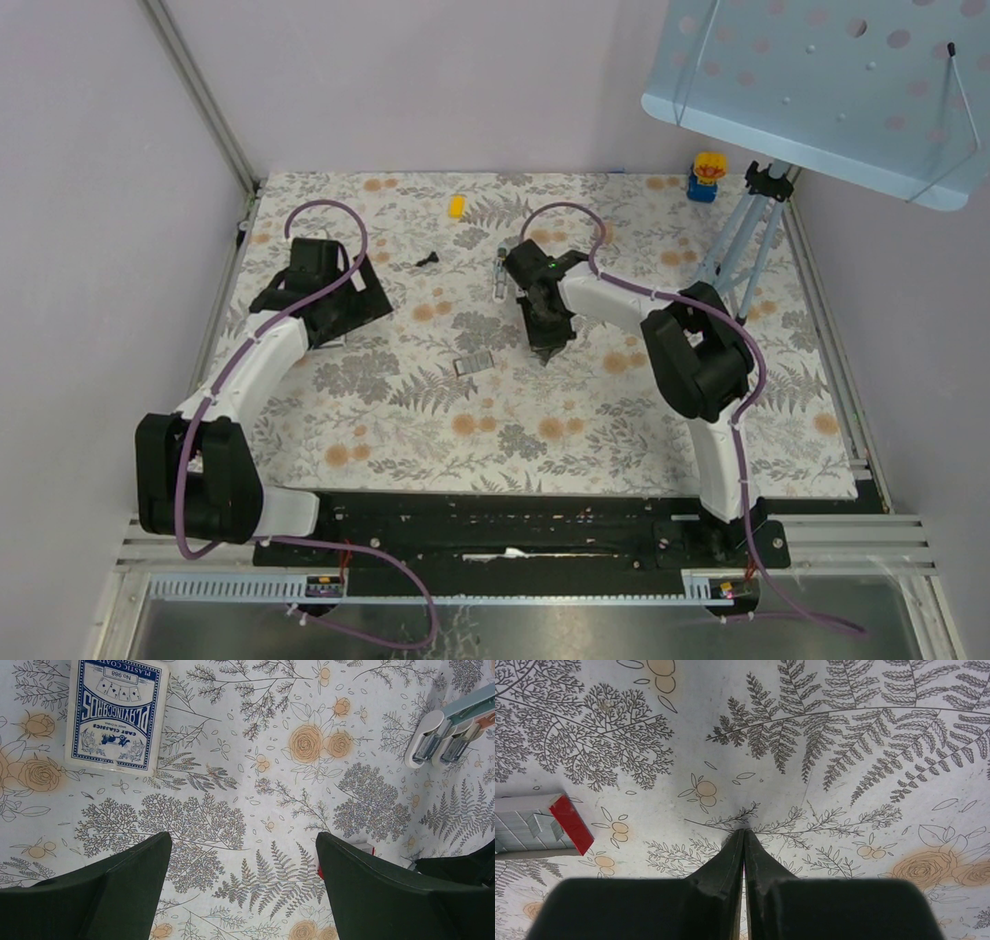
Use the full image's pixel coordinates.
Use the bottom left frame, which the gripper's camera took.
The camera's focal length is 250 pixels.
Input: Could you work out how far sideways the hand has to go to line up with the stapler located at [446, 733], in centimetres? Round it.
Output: 23 centimetres to the right
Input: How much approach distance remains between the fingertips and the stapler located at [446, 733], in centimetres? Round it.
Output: 16 centimetres
